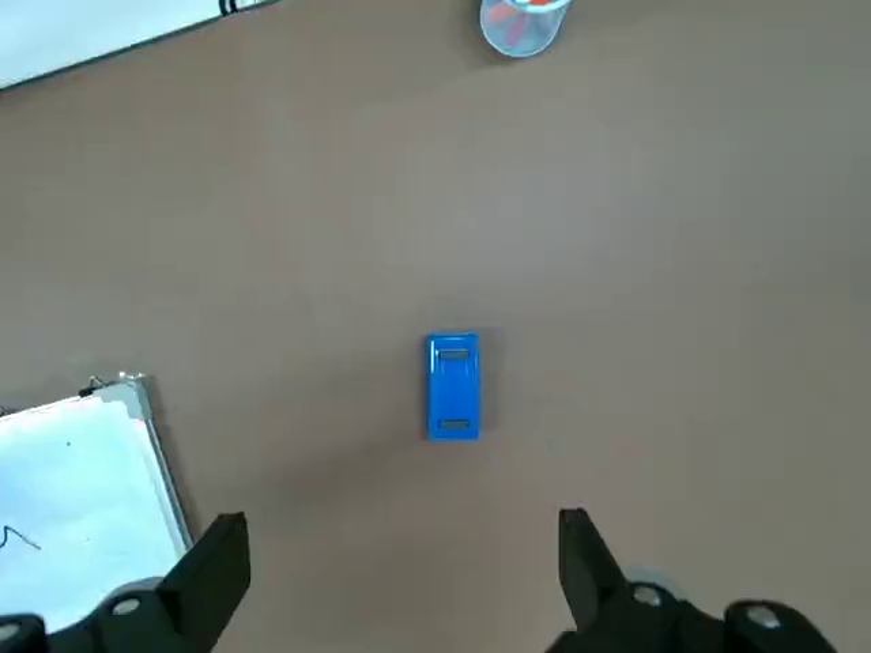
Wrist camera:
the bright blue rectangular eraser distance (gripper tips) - 36.8 centimetres
